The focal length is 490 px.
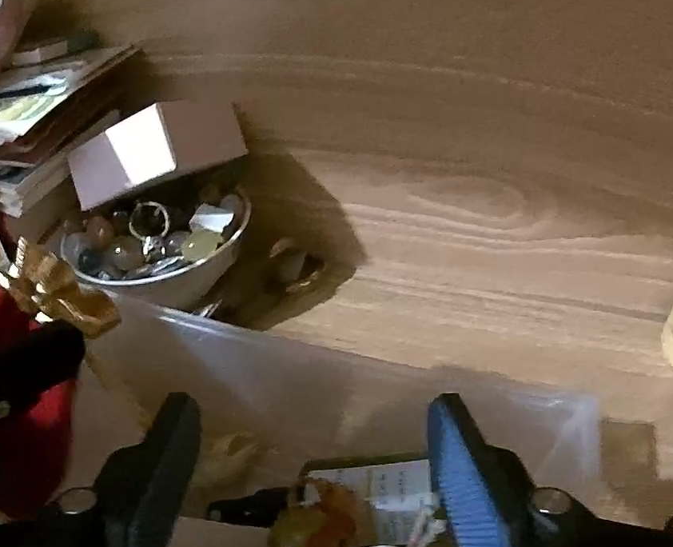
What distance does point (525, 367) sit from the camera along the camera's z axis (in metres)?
0.247

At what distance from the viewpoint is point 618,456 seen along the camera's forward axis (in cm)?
20.1

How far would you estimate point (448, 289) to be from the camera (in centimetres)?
29.5

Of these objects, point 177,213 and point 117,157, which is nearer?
point 117,157

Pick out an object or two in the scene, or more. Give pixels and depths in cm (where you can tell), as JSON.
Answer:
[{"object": "small shell", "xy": [234, 456], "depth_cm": 19.2}, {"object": "clear plastic box", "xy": [519, 417]}]

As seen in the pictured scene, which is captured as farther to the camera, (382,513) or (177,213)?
(177,213)

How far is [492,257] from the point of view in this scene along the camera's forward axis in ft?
0.922

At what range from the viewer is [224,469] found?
0.616ft

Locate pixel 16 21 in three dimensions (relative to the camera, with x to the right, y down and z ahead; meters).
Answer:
(-0.176, -0.143, 0.206)

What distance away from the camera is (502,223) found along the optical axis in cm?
26.7

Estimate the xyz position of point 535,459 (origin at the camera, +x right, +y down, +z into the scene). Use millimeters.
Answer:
(71, 65, 155)

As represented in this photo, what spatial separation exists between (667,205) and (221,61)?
261 mm

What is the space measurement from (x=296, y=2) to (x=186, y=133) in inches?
3.42

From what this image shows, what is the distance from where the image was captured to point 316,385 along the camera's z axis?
0.540 ft

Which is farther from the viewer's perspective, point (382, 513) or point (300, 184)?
point (300, 184)

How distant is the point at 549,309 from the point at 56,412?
10.39 inches

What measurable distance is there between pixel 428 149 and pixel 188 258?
0.135 meters

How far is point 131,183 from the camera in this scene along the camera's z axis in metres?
0.222
